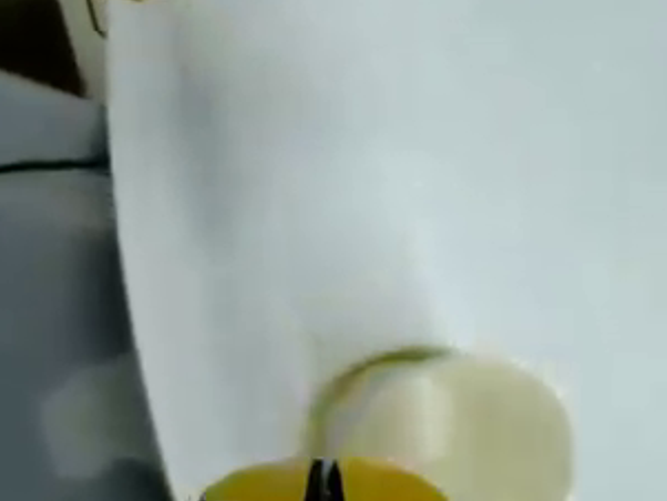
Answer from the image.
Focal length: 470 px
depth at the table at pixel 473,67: 26.9 cm
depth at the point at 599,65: 26.8 cm
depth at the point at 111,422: 24.3 cm
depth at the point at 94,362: 24.2 cm
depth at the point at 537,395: 23.0 cm
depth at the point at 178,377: 23.8 cm
